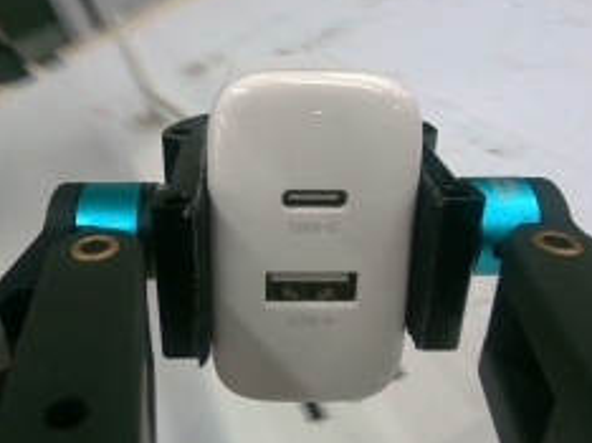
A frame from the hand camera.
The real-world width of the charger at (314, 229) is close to 3 cm.
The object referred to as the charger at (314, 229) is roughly 6 cm long.
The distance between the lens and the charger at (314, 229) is 9 cm.
